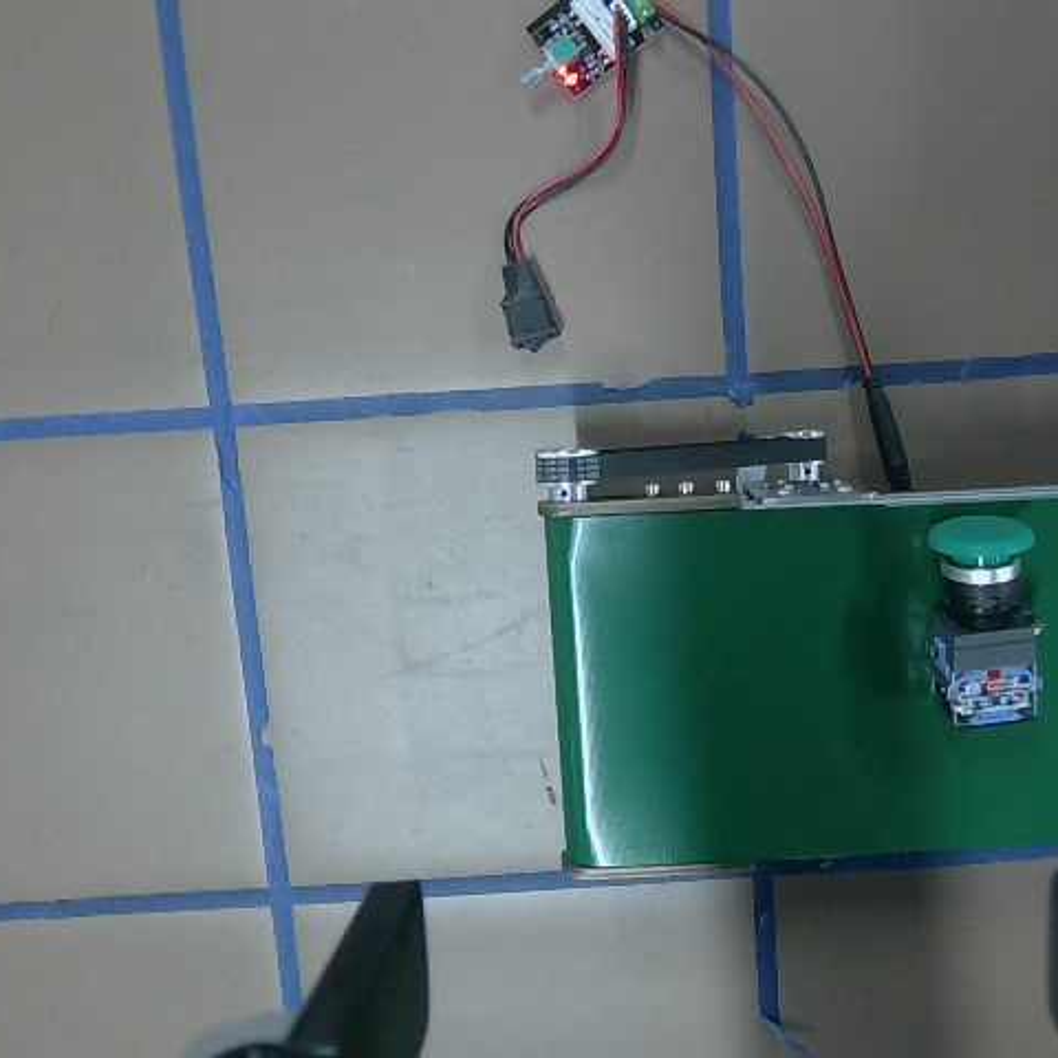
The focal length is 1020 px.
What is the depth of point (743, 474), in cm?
42.7
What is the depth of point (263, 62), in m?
0.448
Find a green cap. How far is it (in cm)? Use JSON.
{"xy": [979, 541], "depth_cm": 38.9}
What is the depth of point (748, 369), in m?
0.472
